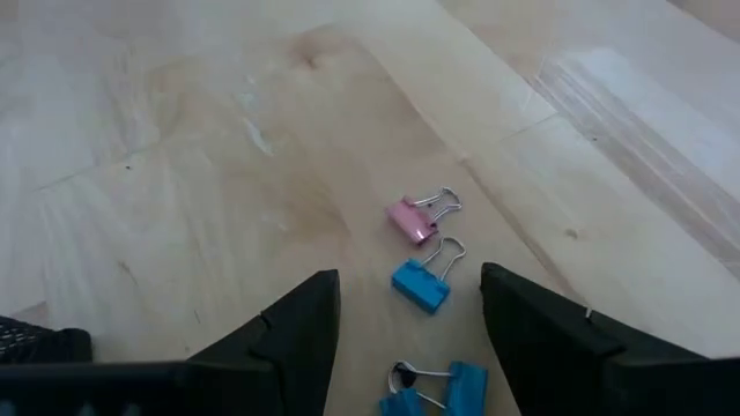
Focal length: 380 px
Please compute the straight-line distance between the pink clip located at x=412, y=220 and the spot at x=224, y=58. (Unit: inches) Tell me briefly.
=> Estimated: 4.6 in.
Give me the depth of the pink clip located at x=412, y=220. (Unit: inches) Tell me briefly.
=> That's 4.8 in.
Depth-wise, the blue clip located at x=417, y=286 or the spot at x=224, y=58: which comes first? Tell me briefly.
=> That would be the blue clip located at x=417, y=286.
